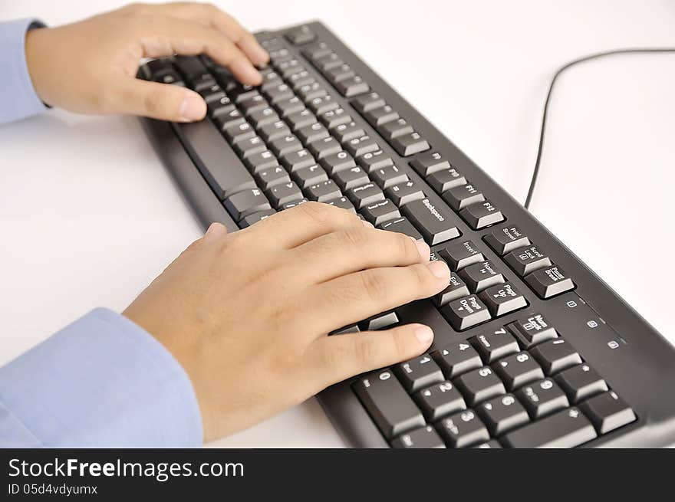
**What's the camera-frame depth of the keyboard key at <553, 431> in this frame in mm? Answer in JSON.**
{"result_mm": 410}

